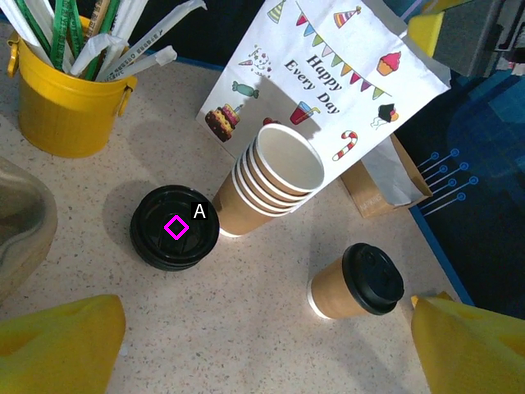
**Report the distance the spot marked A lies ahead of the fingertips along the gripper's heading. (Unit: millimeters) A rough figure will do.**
230 millimeters

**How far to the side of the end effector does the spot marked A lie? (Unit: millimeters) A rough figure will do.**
Left 101 millimeters

